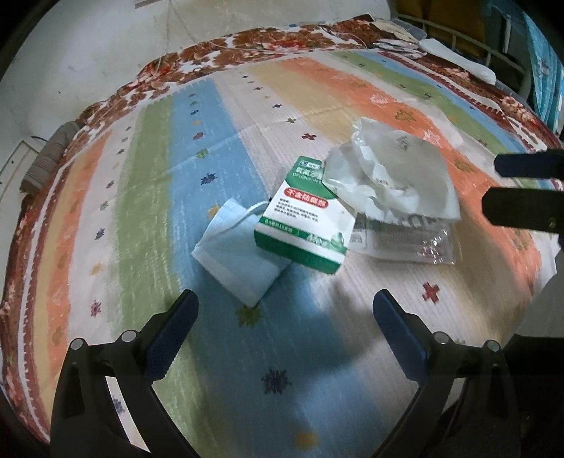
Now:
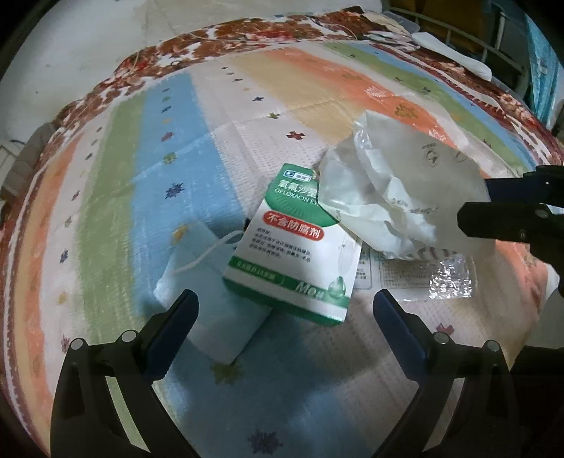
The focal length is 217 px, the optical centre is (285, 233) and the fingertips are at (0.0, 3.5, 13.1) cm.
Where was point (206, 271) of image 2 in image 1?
[237, 234]
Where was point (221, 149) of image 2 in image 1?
[248, 147]
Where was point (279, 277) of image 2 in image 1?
[295, 231]
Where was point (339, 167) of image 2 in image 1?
[341, 159]
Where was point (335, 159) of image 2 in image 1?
[338, 153]
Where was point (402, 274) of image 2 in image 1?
[391, 240]
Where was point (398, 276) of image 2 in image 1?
[388, 241]
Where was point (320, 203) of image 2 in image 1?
[324, 183]
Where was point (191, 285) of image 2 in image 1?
[225, 245]
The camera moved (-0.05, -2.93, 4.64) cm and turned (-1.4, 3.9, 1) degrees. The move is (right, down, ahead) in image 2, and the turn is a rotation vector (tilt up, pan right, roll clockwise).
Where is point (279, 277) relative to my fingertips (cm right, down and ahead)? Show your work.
In image 1: (295, 231)
Lens distortion: small
With the camera's turn undone = (295, 231) rotated by (1.4, -3.9, -1) degrees = (280, 226)
Disparity in y = 226 - 277 = -51 px
Pixels from centre = 226 - 233 = -7 px
Depth = (focal length * move down - pixels from centre * move ahead) / disparity = (217 * (-2.93) - (-7) * 4.64) / (-51) = (-635.81 - (-32.48)) / (-51) = -603.33 / (-51) = 11.8 cm
Right of the camera = (x - centre x) * depth / focal length = (279 - 285) * 11.8 / 217 = -0.3 cm
Down from the camera = (y - centre y) * depth / focal length = (277 - 233) * 11.8 / 217 = 2.4 cm
From the fingertips = (right, down, depth) - fingertips = (-0.3, 2.4, 11.8) - (0.0, 3.5, 13.1) = (-0.3, -1.1, -1.3) cm
Between the fingers? maybe
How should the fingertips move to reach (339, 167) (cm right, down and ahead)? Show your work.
In image 1: (341, 159)
Lens distortion: too large to triangulate
Estimated depth: about 14.3 cm
Right of the camera: about 3.8 cm
Down from the camera: about -4.6 cm
From the fingertips = (right, down, depth) - fingertips = (3.8, -4.6, 14.3) - (0.0, 3.5, 13.1) = (3.8, -8.1, 1.2) cm
Between the fingers? no
